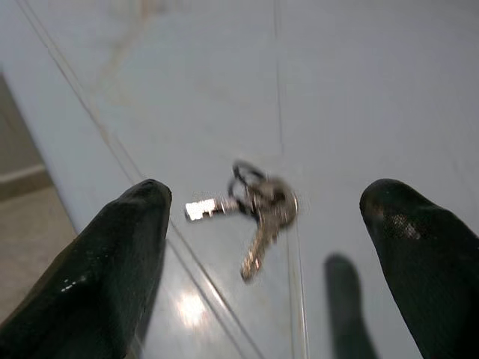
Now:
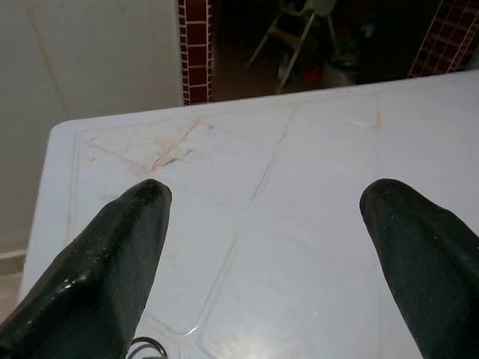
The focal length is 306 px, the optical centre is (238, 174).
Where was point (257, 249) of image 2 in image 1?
[308, 96]
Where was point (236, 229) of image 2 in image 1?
[277, 80]
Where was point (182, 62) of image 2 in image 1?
out of view
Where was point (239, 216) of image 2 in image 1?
[273, 69]
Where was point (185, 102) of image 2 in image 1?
out of view
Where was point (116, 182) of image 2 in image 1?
[102, 40]
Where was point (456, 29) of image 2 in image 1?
out of view
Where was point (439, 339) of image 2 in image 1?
on the gripper
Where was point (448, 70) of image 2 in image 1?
out of view
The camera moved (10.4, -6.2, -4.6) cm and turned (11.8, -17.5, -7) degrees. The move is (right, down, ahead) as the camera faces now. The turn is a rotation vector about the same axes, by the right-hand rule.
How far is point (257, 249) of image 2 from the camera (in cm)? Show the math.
Match in image 1: (308, 96)
Lens distortion: small
Corrected for the turn = (308, 96) rotated by (-11.8, 17.5, 7) degrees = (420, 171)
Parallax in x = 420 − 257 = 163 px
Pixels from centre = 420 − 238 = 182 px
Depth = (focal length × move right − pixels from centre × move ahead) ÷ parallax = (306 × 10.4 − 182 × (-4.6)) ÷ 163 = (3182.4 − (-837.2)) ÷ 163 = 4019.6 ÷ 163 = 24.7 cm
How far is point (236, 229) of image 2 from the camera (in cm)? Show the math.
Match in image 1: (277, 80)
Lens distortion: small
Corrected for the turn = (277, 80) rotated by (-11.8, 17.5, 7) degrees = (384, 152)
Parallax in x = 384 − 236 = 148 px
Pixels from centre = 384 − 238 = 146 px
Depth = (focal length × move right − pixels from centre × move ahead) ÷ parallax = (306 × 10.4 − 146 × (-4.6)) ÷ 148 = (3182.4 − (-671.6)) ÷ 148 = 3854 ÷ 148 = 26.0 cm
